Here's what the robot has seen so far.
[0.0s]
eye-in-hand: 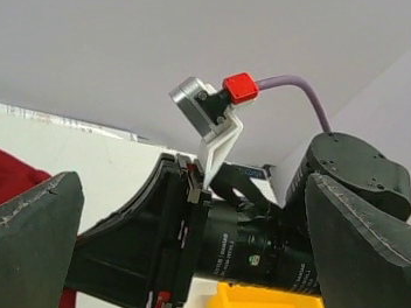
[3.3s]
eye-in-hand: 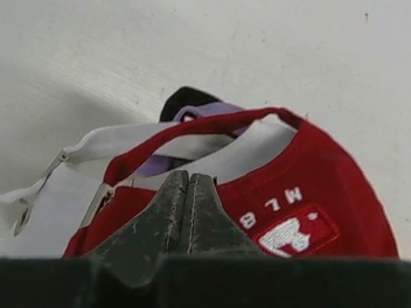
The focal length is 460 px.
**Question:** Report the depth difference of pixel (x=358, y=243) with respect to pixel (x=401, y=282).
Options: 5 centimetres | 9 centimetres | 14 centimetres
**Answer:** 14 centimetres

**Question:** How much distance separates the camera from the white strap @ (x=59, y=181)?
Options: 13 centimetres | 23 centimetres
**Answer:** 23 centimetres

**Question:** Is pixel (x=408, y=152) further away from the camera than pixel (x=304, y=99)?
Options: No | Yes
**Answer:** Yes

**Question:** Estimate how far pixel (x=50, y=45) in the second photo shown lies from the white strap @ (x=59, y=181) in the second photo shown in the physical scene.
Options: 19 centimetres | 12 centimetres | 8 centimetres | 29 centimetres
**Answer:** 19 centimetres

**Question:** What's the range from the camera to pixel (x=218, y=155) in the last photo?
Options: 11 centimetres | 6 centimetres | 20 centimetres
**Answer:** 20 centimetres

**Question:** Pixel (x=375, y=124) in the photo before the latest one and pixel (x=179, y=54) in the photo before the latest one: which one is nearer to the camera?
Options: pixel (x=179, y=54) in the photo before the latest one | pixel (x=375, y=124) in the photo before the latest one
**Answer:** pixel (x=179, y=54) in the photo before the latest one

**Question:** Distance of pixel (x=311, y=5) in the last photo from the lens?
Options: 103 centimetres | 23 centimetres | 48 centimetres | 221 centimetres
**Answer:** 48 centimetres

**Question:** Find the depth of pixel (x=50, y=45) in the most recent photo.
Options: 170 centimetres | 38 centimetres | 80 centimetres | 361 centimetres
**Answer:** 38 centimetres

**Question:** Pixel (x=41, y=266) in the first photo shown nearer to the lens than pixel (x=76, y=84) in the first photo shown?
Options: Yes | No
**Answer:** Yes

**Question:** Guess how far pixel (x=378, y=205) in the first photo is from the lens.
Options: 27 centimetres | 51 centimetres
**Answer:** 27 centimetres

